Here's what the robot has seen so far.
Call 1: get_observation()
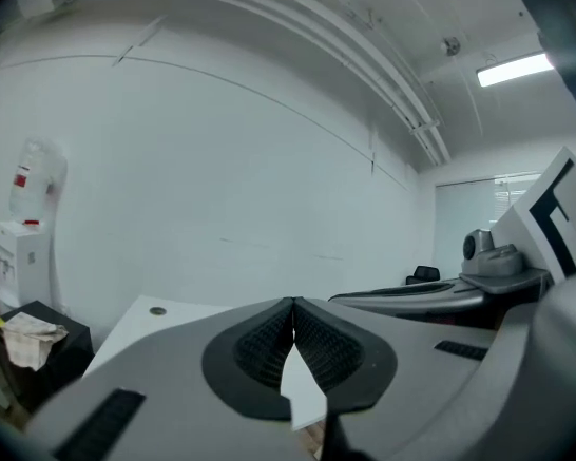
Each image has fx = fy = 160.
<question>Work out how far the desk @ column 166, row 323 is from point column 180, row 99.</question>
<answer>About 1.23 m.</answer>
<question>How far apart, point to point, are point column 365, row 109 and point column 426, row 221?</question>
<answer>Best guess: 1.91 m.</answer>
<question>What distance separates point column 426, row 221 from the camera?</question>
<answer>That's 2.03 m.</answer>
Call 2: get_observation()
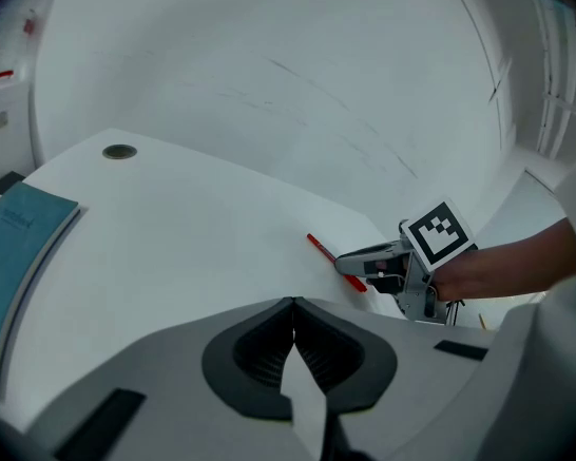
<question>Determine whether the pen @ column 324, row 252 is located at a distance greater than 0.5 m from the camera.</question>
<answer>No.</answer>
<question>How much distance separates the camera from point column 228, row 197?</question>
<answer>Depth: 0.27 m.</answer>
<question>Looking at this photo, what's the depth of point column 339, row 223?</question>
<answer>That's 0.43 m.</answer>
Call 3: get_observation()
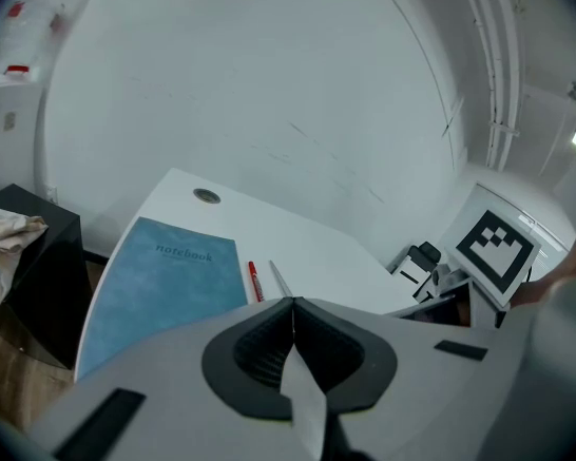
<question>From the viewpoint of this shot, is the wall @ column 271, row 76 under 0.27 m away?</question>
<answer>No.</answer>
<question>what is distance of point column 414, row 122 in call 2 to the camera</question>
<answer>0.56 m or so.</answer>
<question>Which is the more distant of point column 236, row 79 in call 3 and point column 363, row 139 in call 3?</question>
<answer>Point column 363, row 139 in call 3 is more distant.</answer>
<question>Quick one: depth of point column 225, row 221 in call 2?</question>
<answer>Somewhere near 0.23 m.</answer>
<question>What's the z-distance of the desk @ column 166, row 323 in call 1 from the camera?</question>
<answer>The camera is 0.46 m from the desk @ column 166, row 323 in call 1.</answer>
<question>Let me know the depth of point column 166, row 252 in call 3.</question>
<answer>Its depth is about 0.17 m.</answer>
